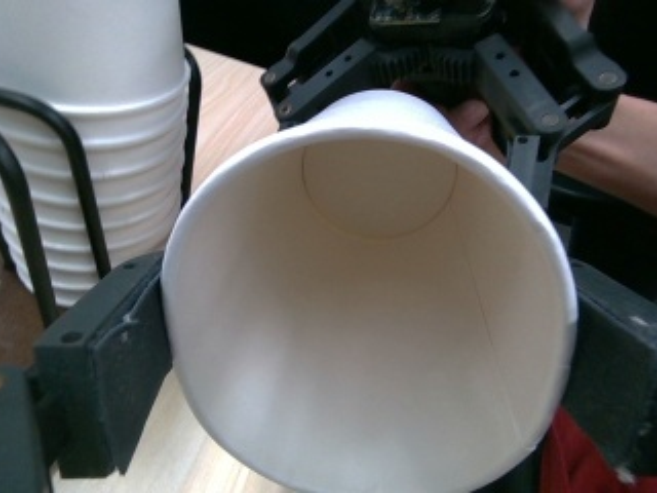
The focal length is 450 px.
the spot at 378,231 depth (from camera) ... 0.166 m.
camera range gap the spot at 592,99 over the spot at 249,224 ... 0.045 m.
the spot at 290,259 range from camera ... 0.137 m.
camera range to the spot at 191,457 ... 0.197 m.
the spot at 185,344 range from camera ... 0.084 m.
real distance the spot at 191,457 to the spot at 249,224 ... 0.141 m.
the spot at 438,403 distance from viewpoint ... 0.099 m.
the spot at 592,99 to the spot at 438,403 dist ... 0.118 m.
